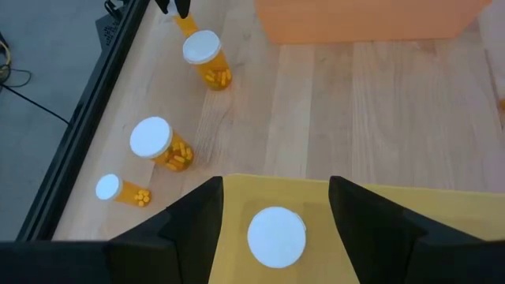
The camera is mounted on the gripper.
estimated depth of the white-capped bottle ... 193 mm
